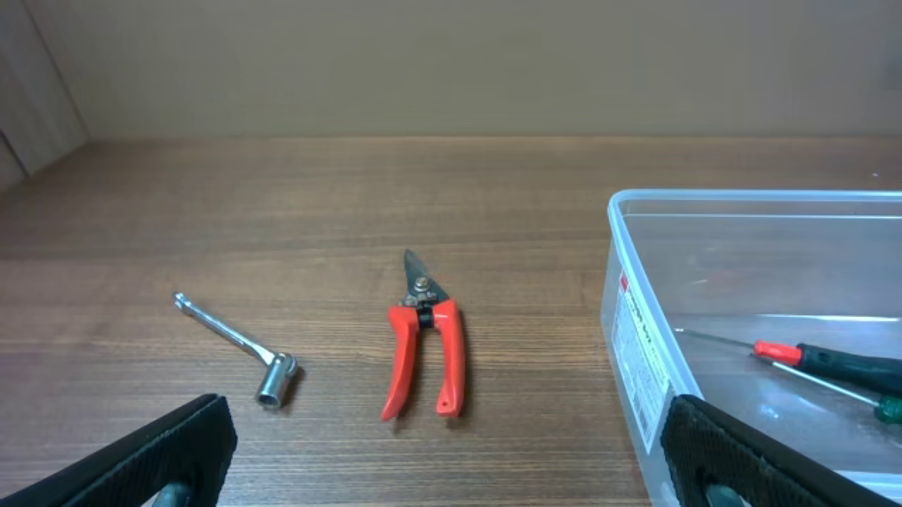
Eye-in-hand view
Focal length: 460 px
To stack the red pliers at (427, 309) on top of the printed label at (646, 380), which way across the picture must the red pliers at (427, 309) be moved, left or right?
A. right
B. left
A

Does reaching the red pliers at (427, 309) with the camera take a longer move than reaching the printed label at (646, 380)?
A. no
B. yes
B

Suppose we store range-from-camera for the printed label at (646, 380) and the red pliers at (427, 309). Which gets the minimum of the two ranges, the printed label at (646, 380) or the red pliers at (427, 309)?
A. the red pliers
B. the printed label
B

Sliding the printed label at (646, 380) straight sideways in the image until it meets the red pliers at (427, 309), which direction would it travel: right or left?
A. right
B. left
B

